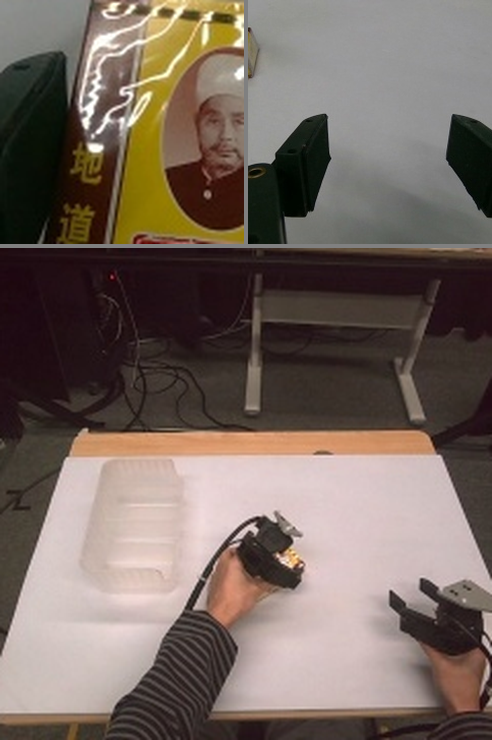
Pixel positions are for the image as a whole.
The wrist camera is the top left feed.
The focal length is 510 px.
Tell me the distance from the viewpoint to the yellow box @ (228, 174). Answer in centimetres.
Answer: 9.1
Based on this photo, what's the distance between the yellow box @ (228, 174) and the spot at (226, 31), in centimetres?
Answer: 2.8
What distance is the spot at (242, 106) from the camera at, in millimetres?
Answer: 94
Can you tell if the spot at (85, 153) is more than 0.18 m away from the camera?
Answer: No
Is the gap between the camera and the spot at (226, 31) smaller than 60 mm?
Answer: No
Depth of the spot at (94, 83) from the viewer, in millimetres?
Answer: 87
